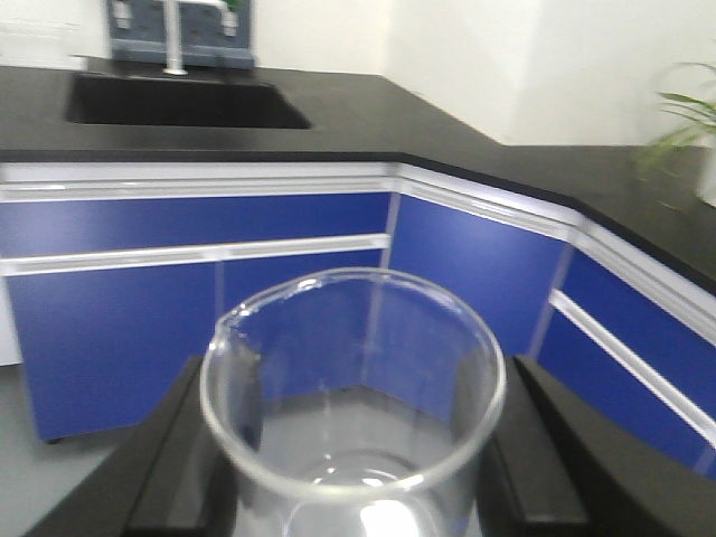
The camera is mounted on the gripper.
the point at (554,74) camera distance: 129.2 centimetres
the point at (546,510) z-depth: 7.5 centimetres
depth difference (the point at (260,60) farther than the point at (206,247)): 59.1 centimetres
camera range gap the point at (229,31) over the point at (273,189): 48.3 centimetres
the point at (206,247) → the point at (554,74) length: 88.1 centimetres
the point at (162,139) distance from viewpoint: 104.9 centimetres
